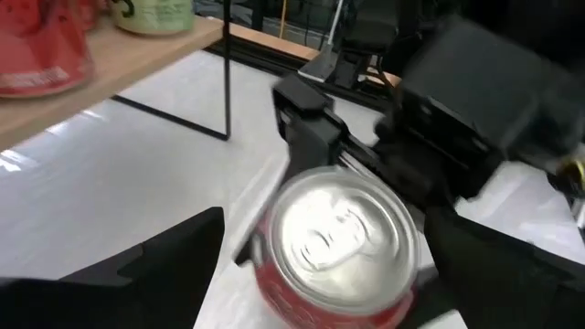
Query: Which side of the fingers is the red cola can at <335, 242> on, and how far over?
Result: right 0.2 inches
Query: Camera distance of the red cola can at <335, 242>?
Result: 4.2 inches
